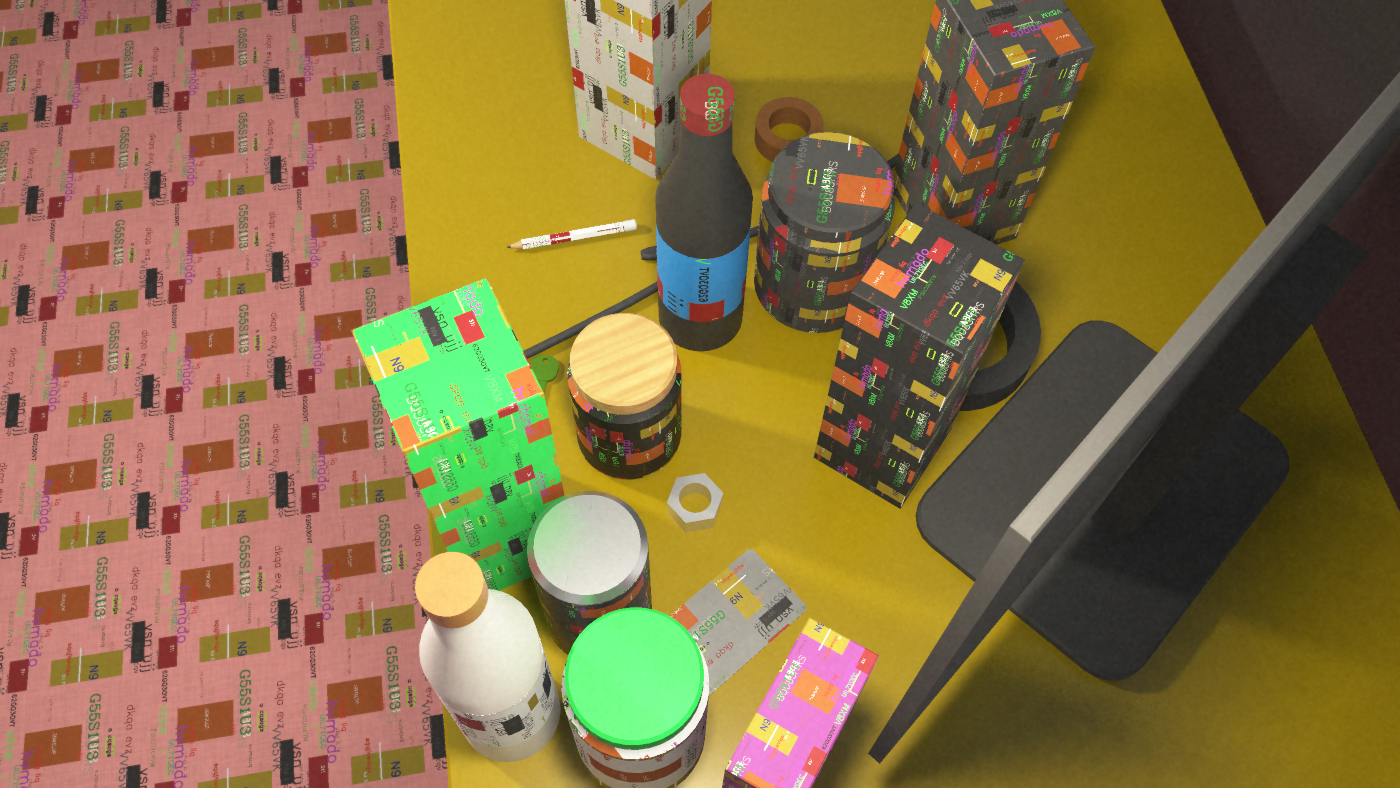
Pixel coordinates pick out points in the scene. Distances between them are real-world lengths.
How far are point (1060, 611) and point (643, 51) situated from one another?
0.451 meters

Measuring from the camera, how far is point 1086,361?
0.868m

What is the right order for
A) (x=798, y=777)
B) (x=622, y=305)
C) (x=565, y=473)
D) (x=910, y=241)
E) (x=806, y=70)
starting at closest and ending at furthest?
(x=798, y=777) < (x=910, y=241) < (x=565, y=473) < (x=622, y=305) < (x=806, y=70)

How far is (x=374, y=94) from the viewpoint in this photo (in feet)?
7.150

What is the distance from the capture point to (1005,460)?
831 millimetres

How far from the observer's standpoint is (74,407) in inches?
74.24

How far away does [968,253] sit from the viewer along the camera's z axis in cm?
67.1

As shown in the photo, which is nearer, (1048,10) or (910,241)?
(910,241)

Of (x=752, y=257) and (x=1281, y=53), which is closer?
(x=752, y=257)

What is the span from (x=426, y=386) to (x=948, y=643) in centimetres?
27.9

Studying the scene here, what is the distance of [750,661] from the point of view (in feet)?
2.544

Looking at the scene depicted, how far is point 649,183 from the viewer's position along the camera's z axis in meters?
0.946

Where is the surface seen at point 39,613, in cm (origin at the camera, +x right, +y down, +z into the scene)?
(-91.5, 30.4, 173.6)

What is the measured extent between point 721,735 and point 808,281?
29.4cm

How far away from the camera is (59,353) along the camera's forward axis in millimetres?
1929

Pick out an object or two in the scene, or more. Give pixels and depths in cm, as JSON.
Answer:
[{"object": "pencil", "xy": [575, 235], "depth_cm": 91.4}]

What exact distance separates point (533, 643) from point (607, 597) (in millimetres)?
53

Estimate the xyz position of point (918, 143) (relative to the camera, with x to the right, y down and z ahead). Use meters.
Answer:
(0.152, -0.175, 0.874)
